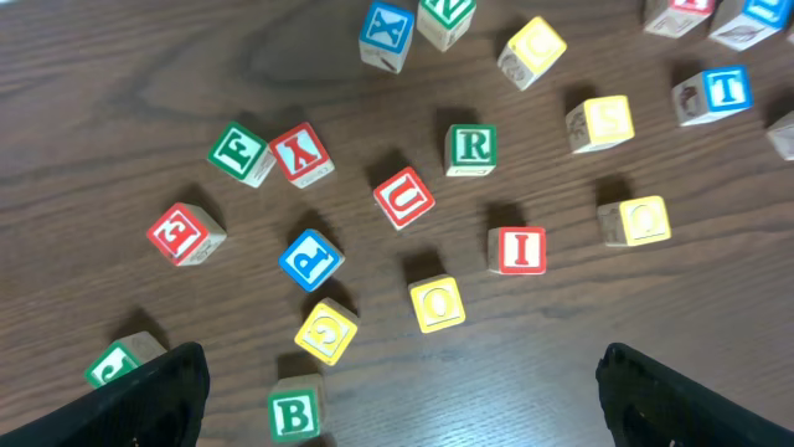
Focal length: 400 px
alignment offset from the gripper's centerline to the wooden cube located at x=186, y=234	left 13.6 cm; down 4.6 cm
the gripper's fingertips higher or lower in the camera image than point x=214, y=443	higher
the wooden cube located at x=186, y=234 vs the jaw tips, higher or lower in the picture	higher
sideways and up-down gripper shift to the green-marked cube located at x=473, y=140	right 4.9 cm; up 0.4 cm
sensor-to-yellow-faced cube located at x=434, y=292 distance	25.7 cm
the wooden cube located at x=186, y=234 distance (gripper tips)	21.2 cm
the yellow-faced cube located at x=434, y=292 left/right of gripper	right
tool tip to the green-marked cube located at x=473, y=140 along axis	19.1 cm
